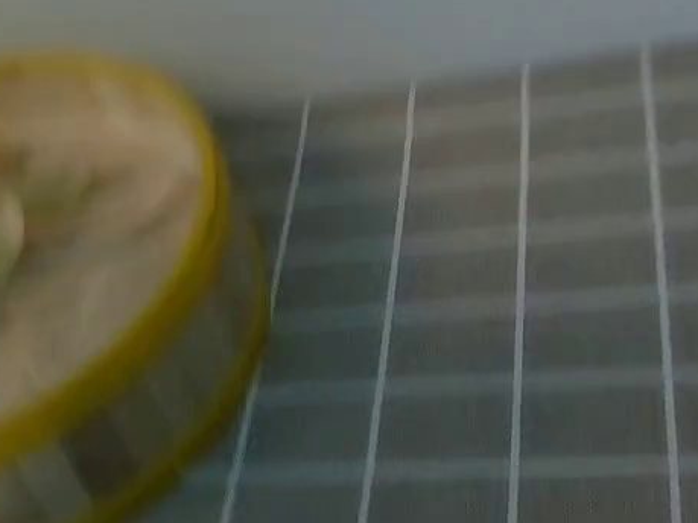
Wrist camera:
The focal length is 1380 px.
Q: Kindly provide the distance between pixel (269, 418) and pixel (394, 297). (Unit: millimeters)
A: 71
Q: At what distance from the camera does pixel (20, 142) appear in millimeters?
A: 587
Q: Estimate how far from the lens pixel (41, 511) is. (Unit: millimeters)
A: 450
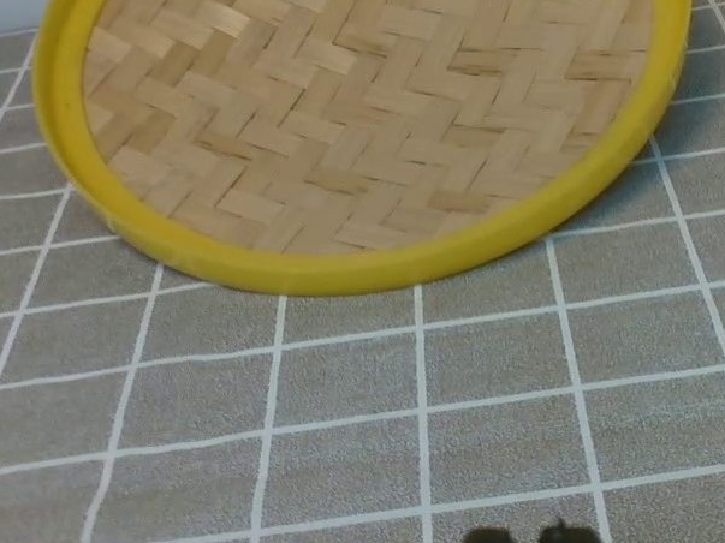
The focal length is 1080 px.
Q: Kindly provide the distance between pixel (511, 58) and pixel (382, 320). (Unit: millimeters)
A: 140
Q: At what distance from the camera does pixel (382, 320) appear in millimeters?
A: 369
Q: Estimate how far from the lens pixel (328, 160) is. (Unit: millimeters)
A: 433
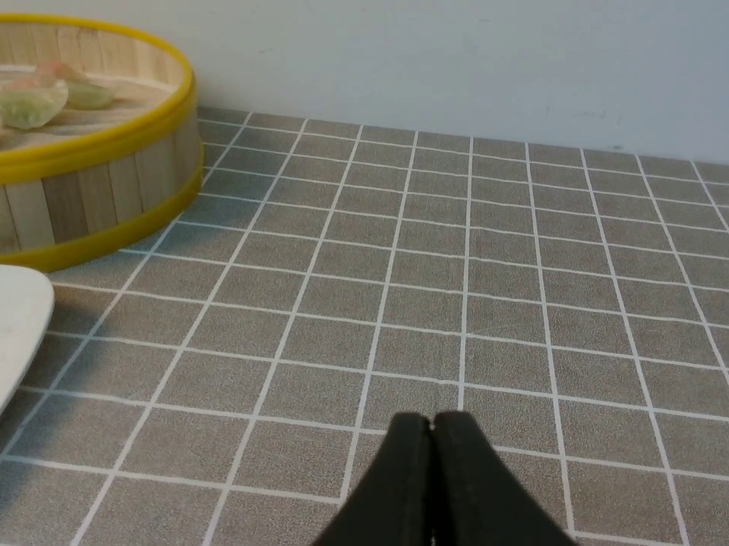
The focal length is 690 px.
Q: Kindly provide the distance between pixel (509, 430) and pixel (224, 360). (Unit: millimeters)
A: 147
Q: At what distance from the camera does pixel (615, 51) appear in millimeters?
A: 549
Q: Estimate how far from the lens pixel (315, 246) is. (Unit: millimeters)
A: 447
